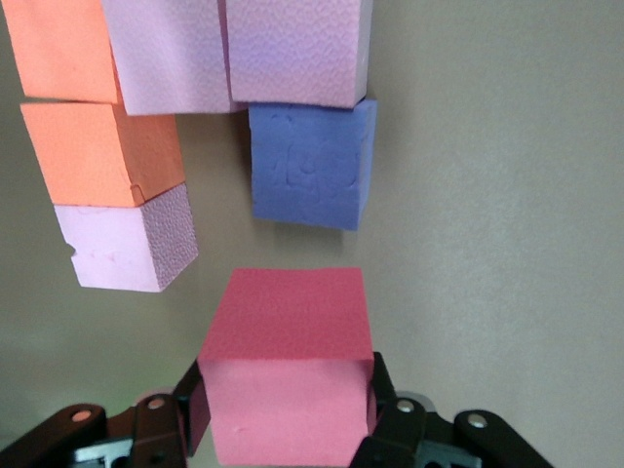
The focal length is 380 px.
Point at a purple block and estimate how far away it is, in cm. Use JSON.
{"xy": [312, 164], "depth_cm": 18.9}
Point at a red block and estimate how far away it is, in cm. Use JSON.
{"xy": [288, 374], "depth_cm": 12.7}
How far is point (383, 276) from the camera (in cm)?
27.0
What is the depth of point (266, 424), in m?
0.138
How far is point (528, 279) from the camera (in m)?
0.247
